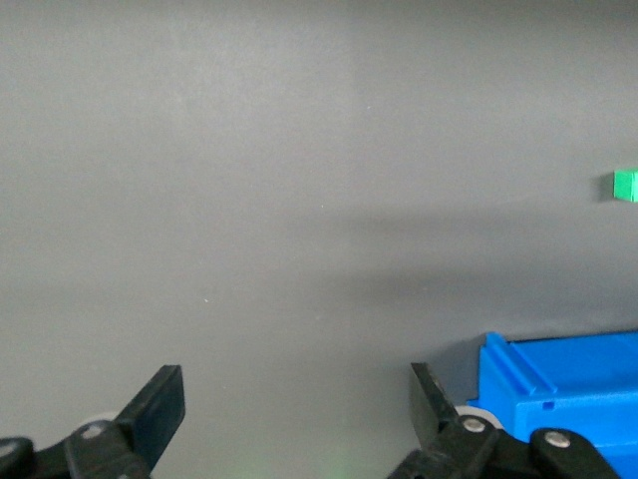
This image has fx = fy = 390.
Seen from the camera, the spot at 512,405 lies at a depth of 17.1 inches.
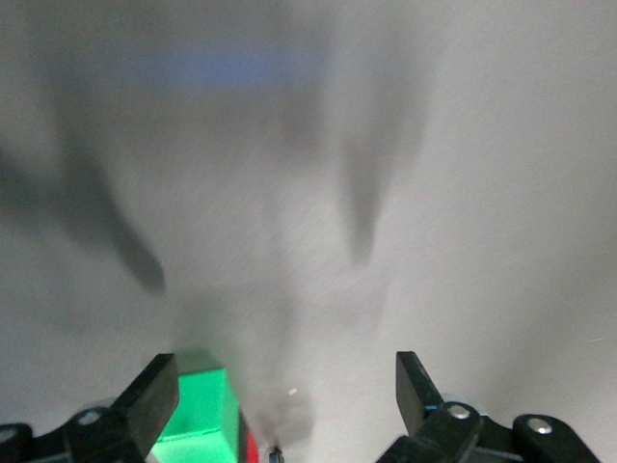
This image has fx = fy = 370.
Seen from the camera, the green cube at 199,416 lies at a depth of 6.5 inches.
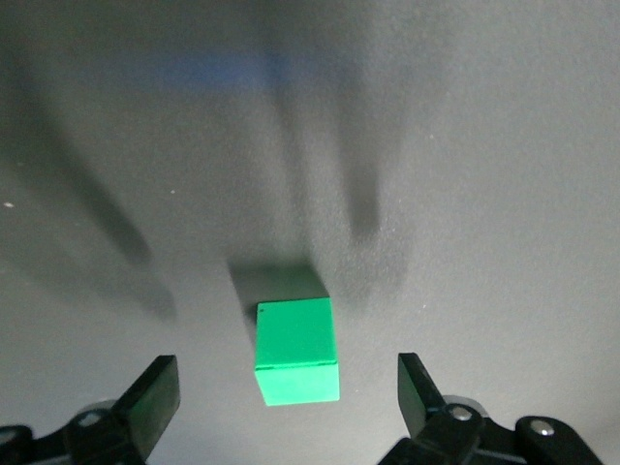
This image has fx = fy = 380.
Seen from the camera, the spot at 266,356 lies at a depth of 6.2 inches.
